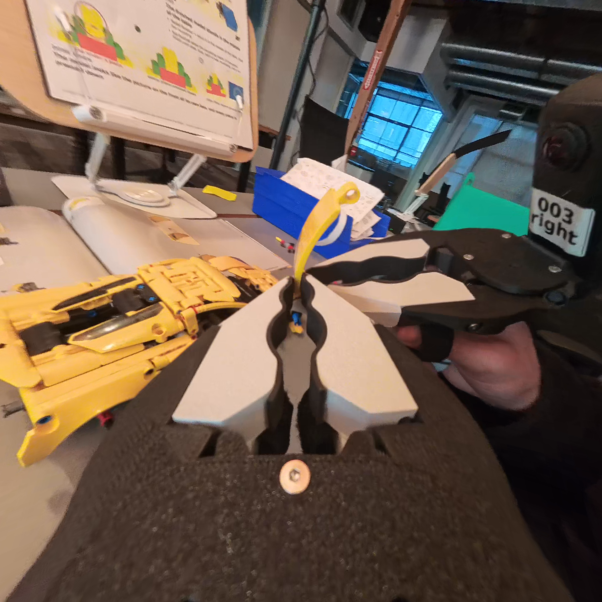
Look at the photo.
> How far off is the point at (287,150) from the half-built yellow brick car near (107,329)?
The real-world distance between the half-built yellow brick car near (107,329) and the point at (287,150) is approximately 5.603 metres.
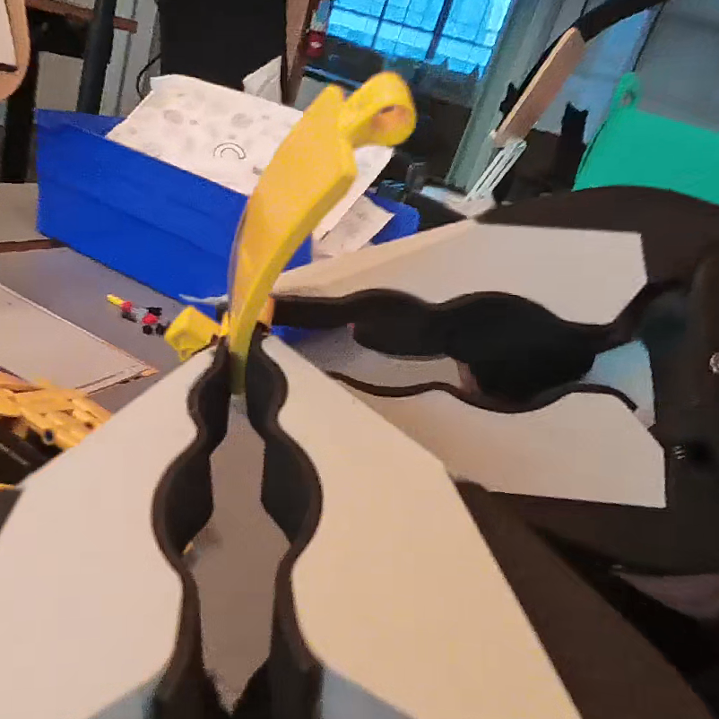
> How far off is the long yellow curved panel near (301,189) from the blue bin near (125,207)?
The real-world distance between the blue bin near (125,207) and the long yellow curved panel near (301,189) is approximately 0.497 metres.
